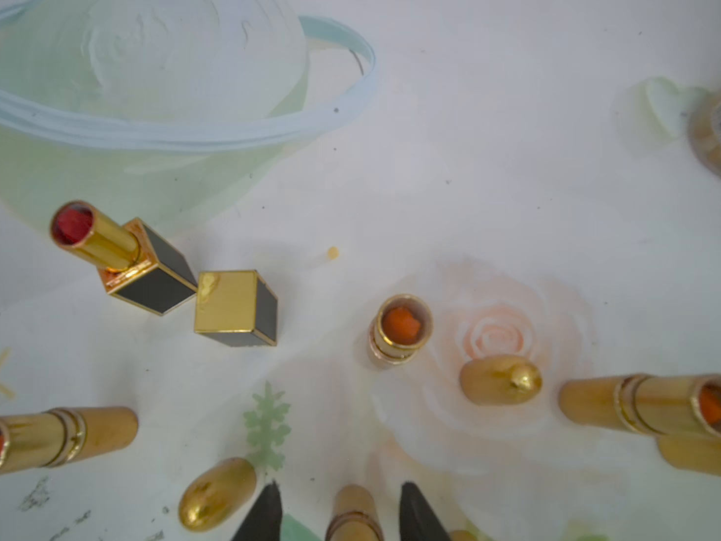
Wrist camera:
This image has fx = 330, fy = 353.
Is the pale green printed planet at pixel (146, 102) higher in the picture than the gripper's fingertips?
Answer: yes
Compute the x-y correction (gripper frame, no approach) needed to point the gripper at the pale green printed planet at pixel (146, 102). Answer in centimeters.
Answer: left 11.4 cm / up 10.2 cm
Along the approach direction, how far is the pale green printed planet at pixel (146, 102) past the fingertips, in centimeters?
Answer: 15.7 cm
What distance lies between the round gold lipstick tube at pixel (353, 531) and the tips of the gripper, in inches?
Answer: 0.5 in
